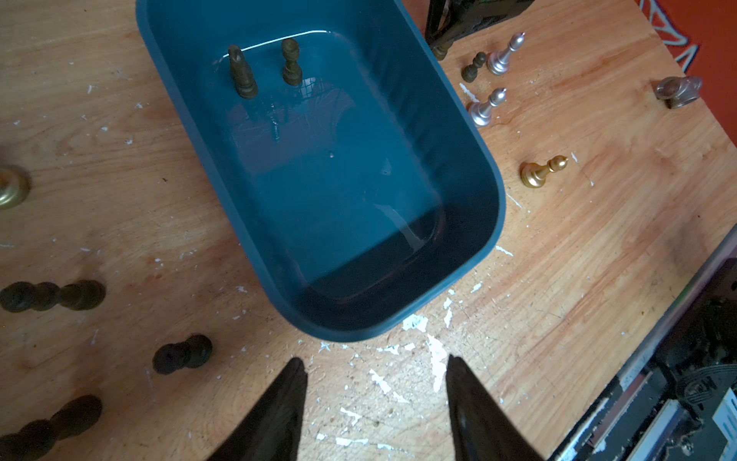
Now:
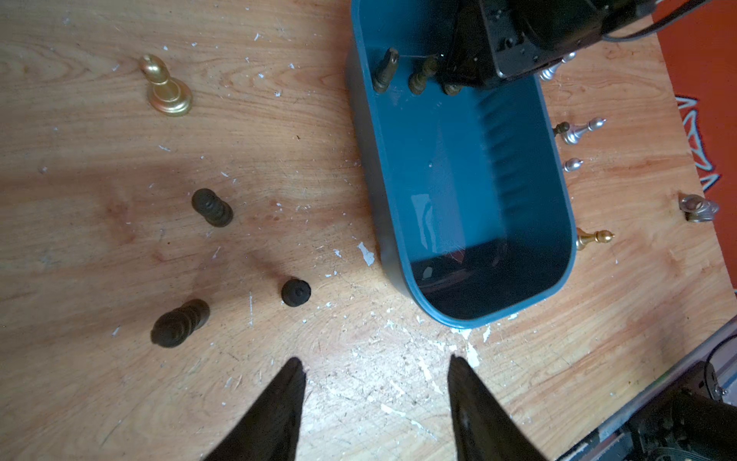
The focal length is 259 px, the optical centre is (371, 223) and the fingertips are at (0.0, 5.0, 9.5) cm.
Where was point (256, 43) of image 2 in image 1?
[91, 96]
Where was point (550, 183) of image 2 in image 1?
[459, 128]
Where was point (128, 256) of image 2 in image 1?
out of view
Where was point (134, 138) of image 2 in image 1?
out of view
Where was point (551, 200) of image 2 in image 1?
[465, 147]
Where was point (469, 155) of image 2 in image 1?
[377, 129]
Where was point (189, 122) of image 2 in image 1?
[30, 207]
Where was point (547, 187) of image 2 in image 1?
[458, 134]
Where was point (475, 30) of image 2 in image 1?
out of view
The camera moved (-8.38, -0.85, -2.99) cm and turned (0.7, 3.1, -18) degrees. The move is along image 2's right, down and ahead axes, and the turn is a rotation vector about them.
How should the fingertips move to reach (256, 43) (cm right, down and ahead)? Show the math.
Match in image 1: (91, 96)
Lens distortion: small
With the camera's turn undone = (91, 96) rotated by (-0.7, -3.1, 18) degrees = (118, 6)
Shift in x = 118 - 256 = -138 px
Pixels from centre = 118 - 371 = -253 px
Depth = (focal length * move right - pixels from centre * move ahead) / shift = (259 * (-8.38) - (-253) * (-2.99)) / (-138) = (-2170.42 - 756.47) / (-138) = -2926.89 / (-138) = 21.2 cm
Right of the camera ≈ -9.5 cm
Down from the camera ≈ -13.8 cm
From the fingertips = (right, down, depth) - fingertips = (-9.5, -13.8, 21.2) - (0.0, 5.0, 9.5) = (-9.5, -18.8, 11.7) cm
Is that point where the fingertips would close? no
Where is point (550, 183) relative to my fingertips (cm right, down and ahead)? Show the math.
Match in image 1: (459, 128)
Lens distortion: small
With the camera's turn undone = (459, 128) rotated by (-0.7, -3.1, 18) degrees = (467, 162)
Shift in x = 467 - 550 = -83 px
Pixels from centre = 467 - 371 = 96 px
Depth = (focal length * move right - pixels from centre * move ahead) / shift = (259 * (-8.38) - 96 * (-2.99)) / (-83) = (-2170.42 - (-287.04)) / (-83) = -1883.38 / (-83) = 22.7 cm
Right of the camera ≈ 15.7 cm
Down from the camera ≈ -3.3 cm
From the fingertips = (right, down, depth) - fingertips = (15.7, -3.3, 22.7) - (0.0, 5.0, 9.5) = (15.7, -8.3, 13.2) cm
Is that point where the fingertips would close? no
